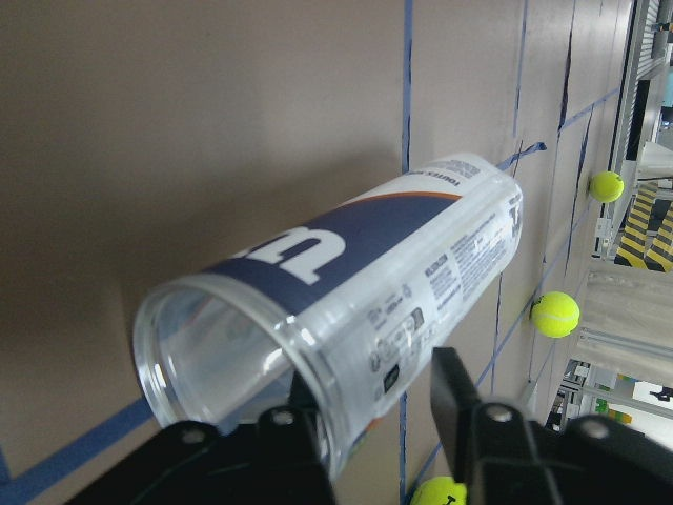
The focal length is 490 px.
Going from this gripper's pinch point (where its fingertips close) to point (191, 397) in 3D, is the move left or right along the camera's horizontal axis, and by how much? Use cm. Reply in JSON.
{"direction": "left", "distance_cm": 6.6}

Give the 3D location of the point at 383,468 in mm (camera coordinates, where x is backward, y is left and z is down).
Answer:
(-359, -28, 159)

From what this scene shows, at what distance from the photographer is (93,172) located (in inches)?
5.44

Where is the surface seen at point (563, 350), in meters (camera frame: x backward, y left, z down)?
(-1.204, -0.533, 0.246)

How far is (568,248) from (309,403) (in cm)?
94.9

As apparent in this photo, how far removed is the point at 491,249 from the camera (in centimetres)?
21.7

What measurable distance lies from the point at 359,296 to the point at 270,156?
0.263ft

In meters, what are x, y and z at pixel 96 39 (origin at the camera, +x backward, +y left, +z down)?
(-0.132, 0.067, -0.057)

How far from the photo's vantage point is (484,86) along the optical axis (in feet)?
1.298

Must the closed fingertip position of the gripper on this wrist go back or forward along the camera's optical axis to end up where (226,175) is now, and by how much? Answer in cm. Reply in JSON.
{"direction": "forward", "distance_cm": 2.1}

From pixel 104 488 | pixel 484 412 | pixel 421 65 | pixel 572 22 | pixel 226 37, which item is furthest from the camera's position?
pixel 572 22

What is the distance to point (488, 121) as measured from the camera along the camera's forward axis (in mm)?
419

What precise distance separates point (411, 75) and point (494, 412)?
226 mm

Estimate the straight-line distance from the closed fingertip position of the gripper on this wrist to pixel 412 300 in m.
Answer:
0.025

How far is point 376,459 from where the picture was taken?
34.6 cm

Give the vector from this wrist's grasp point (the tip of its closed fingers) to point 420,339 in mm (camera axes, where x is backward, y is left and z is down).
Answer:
(-3, -13, -9)

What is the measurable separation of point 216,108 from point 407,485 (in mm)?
356

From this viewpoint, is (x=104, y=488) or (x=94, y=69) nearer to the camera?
(x=104, y=488)

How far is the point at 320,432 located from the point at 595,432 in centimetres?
6.2

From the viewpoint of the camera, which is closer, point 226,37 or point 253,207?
point 226,37

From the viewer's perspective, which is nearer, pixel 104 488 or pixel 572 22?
pixel 104 488

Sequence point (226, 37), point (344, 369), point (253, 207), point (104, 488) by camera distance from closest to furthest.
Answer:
1. point (104, 488)
2. point (344, 369)
3. point (226, 37)
4. point (253, 207)

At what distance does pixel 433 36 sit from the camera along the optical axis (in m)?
0.302

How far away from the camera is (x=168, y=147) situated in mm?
158

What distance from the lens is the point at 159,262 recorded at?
0.533 feet

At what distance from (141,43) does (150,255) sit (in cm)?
6.4

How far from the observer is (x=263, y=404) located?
0.618 feet
